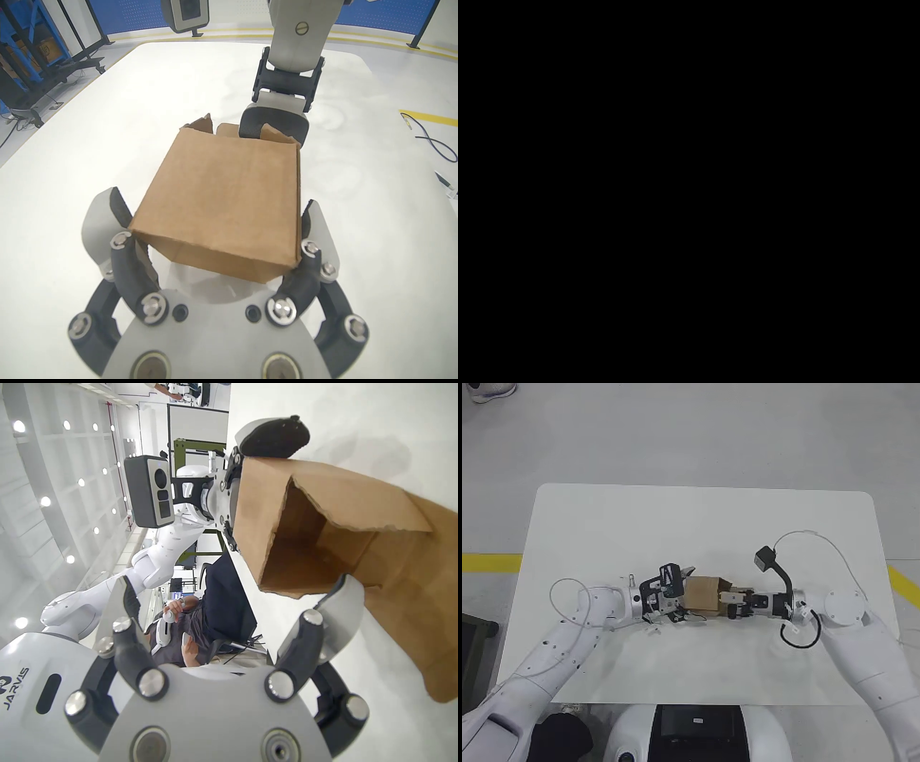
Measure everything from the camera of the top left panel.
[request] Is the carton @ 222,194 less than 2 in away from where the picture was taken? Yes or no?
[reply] No
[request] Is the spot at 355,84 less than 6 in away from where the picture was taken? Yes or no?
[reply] No
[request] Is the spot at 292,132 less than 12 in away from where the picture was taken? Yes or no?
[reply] Yes
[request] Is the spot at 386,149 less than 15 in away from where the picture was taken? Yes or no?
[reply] Yes
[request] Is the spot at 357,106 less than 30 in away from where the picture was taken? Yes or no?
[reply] Yes
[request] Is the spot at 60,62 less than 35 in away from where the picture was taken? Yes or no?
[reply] No
